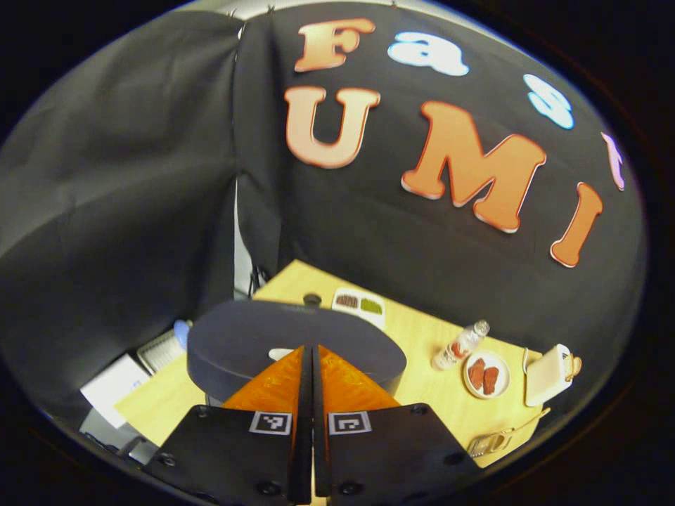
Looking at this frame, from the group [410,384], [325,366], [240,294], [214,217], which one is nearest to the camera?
[325,366]

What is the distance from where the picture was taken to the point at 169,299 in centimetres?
77.1

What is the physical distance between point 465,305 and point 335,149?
718mm

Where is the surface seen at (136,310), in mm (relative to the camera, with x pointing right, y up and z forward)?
(-793, -266, 594)

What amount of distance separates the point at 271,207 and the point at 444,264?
709mm

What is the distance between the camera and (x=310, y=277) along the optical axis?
0.77m

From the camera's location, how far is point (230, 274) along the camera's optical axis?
3.677ft

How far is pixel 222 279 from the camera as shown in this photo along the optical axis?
1.08 m

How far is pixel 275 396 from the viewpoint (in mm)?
77

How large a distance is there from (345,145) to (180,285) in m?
0.91

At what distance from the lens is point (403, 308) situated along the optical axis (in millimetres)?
716

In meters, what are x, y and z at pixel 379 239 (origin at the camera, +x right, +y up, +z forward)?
(0.131, 0.048, 0.692)

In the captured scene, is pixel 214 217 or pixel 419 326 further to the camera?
pixel 214 217

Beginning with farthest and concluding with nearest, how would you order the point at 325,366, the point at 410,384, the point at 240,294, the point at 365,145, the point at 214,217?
the point at 240,294 → the point at 214,217 → the point at 365,145 → the point at 410,384 → the point at 325,366

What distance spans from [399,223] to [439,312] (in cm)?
39.7

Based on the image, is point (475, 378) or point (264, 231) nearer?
point (475, 378)

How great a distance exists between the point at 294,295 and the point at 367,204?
384 mm

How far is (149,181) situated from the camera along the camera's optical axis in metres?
0.45

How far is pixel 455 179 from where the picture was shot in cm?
50.7

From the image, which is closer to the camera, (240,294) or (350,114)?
(350,114)

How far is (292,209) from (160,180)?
492mm

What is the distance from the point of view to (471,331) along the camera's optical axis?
1.405ft

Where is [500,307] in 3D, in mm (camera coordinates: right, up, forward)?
(571, -206, 604)
